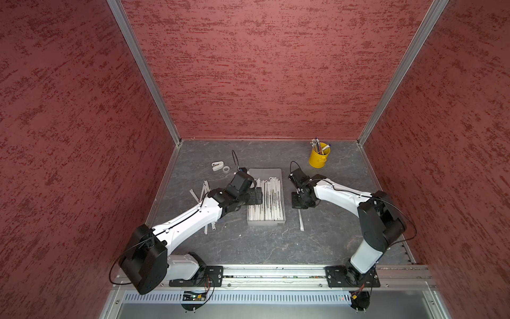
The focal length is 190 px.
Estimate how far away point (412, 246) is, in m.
0.856
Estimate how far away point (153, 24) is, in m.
0.774
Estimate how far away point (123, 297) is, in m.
0.717
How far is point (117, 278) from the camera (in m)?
0.761
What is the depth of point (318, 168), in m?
1.098
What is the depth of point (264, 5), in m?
0.716
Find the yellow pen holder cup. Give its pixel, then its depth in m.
(316, 160), 1.051 m
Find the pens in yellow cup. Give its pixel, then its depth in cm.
(314, 143), 97.7 cm
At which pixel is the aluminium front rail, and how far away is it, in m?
(412, 276), 0.775 m
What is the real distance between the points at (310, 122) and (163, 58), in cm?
83.1
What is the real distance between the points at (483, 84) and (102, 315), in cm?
147.3
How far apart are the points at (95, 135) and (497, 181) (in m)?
1.250
